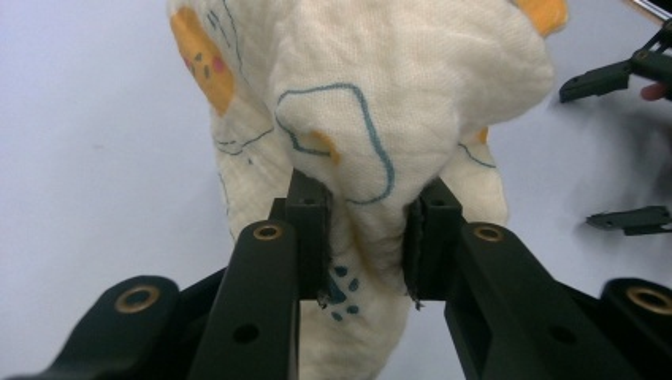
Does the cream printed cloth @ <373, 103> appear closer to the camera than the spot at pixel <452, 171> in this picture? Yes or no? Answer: yes
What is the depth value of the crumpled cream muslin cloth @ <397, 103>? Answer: about 7.6 centimetres
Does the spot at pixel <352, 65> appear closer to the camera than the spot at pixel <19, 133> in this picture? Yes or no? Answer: yes
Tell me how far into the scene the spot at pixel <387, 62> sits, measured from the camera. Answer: about 7.6 centimetres
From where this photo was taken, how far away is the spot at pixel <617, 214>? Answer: about 21.3 centimetres
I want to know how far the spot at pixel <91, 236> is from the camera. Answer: about 19.8 centimetres
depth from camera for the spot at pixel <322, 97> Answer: about 7.8 centimetres
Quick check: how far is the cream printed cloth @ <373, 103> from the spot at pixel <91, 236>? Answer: about 19.8 centimetres
